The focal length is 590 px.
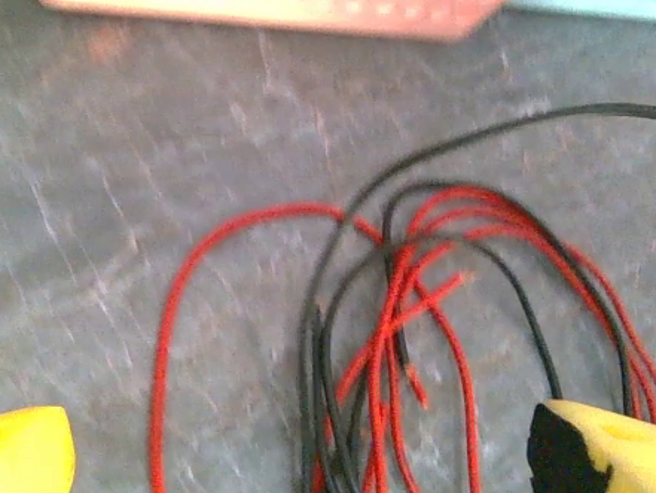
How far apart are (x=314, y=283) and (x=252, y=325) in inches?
1.12

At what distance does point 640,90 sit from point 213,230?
280 mm

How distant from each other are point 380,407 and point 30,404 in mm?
107

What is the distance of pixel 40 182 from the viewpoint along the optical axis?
0.572 feet

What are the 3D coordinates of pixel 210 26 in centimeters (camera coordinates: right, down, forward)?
(-4.6, -8.6, 22.1)

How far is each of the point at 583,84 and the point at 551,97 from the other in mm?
31

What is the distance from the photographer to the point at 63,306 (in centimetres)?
16.7

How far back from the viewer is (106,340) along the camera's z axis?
0.17m

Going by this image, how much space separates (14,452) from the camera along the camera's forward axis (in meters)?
0.08

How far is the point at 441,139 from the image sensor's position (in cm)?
25.9

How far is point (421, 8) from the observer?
24.3cm

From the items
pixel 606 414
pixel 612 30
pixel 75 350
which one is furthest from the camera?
pixel 612 30

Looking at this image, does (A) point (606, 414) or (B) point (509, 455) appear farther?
(B) point (509, 455)

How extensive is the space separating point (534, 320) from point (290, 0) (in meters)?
0.16

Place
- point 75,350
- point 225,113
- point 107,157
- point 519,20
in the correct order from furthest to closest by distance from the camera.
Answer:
point 519,20 → point 225,113 → point 107,157 → point 75,350

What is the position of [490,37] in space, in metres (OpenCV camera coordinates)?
(0.083, -0.106, 0.299)

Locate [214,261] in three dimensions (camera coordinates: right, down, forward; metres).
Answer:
(-0.038, 0.005, 0.193)

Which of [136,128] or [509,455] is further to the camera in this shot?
[509,455]

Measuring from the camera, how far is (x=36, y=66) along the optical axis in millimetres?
185

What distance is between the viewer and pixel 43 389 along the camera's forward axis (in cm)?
15.8

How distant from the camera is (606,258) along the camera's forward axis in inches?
11.18

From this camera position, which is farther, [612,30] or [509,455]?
[612,30]

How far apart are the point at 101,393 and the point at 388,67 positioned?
17.9 cm
